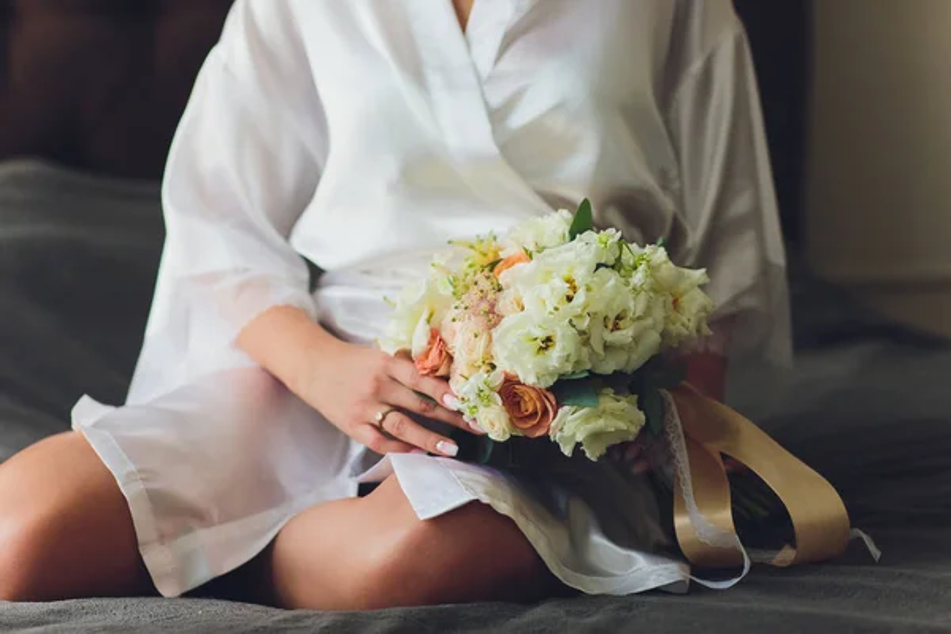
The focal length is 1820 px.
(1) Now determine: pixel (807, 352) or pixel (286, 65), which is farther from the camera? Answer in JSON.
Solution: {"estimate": "pixel (807, 352)"}
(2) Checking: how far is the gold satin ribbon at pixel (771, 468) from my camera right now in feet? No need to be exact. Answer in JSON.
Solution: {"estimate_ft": 5}
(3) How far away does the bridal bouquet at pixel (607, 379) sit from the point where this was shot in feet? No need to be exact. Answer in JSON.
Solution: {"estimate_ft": 5}
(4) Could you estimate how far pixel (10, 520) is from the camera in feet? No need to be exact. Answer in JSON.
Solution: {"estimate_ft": 5}
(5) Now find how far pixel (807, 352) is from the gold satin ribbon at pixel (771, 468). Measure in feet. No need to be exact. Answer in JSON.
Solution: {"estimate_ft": 3}
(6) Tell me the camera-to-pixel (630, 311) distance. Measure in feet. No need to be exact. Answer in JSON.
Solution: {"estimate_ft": 5}
